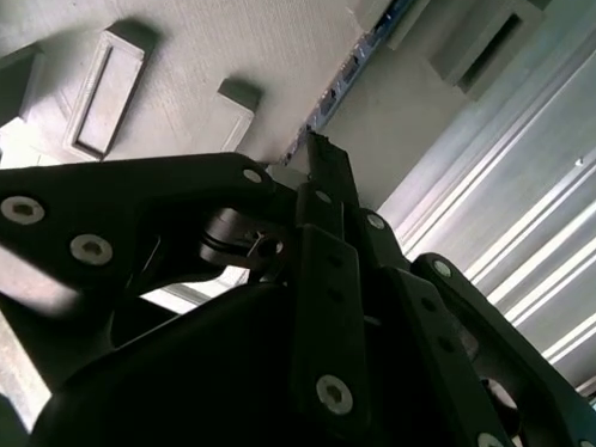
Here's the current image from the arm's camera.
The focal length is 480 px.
distance camera to the spot at (59, 268) = 6.9 cm.
straight-line distance the spot at (540, 336) to the spot at (528, 295) = 3.3 cm.
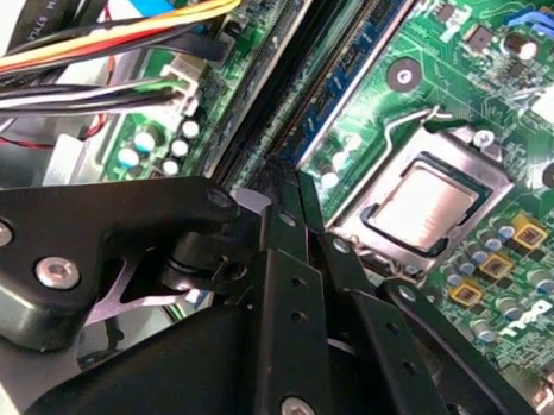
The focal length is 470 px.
distance camera to the spot at (156, 217) = 10.0 cm.
straight-line distance the spot at (54, 261) to the spot at (395, 206) = 14.2 cm.
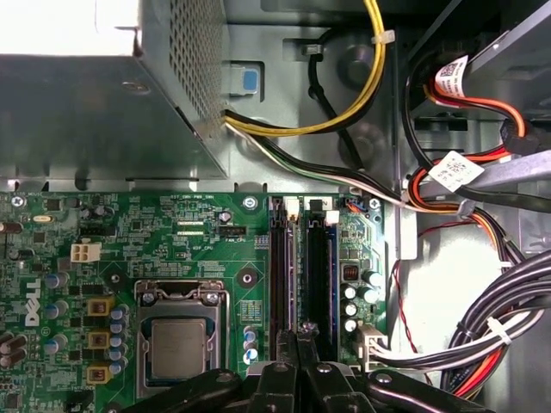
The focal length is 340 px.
distance camera to the spot at (334, 23) = 21.3 cm.
straight-line distance the spot at (355, 152) to the spot at (470, 328) = 11.3 cm.
